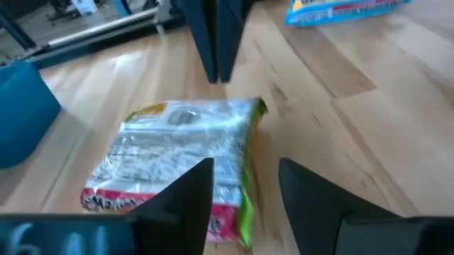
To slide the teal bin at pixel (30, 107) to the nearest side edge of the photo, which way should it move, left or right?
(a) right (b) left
(b) left
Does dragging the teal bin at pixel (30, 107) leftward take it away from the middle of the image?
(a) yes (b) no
(a) yes
